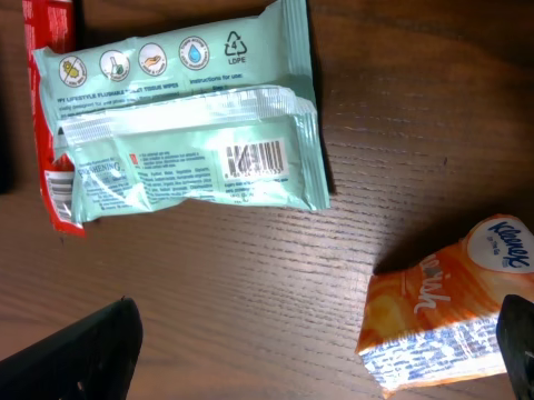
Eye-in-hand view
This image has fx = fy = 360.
**Question:** To group a napkin with the orange pocket tissue pack at (428, 346), which side of the photo, right or left, should it be placed on?
(A) right (B) left
**Answer:** (A)

**Question:** If this scene were split into depth-ordered layers for compositing, would the layer for the barcode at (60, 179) sit below the layer for the orange pocket tissue pack at (428, 346)?
(A) yes (B) no
**Answer:** (A)

**Question:** Suppose someone insists the orange pocket tissue pack at (428, 346) is not closer to the camera than the barcode. Are they right or wrong?
(A) right (B) wrong
**Answer:** (B)

**Question:** Which is safer from a crop that removes the top part of the photo, the barcode or the orange pocket tissue pack at (428, 346)?
(A) the orange pocket tissue pack (B) the barcode
**Answer:** (A)

**Question:** To stack the barcode on top of the wipes pack at (223, 146), which way across the picture must the barcode be moved, left or right?
(A) left (B) right
**Answer:** (B)

**Question:** Scanning the image left to right, which of the wipes pack at (223, 146) or the orange pocket tissue pack at (428, 346) would the arm reach last?
(A) the wipes pack (B) the orange pocket tissue pack
**Answer:** (B)

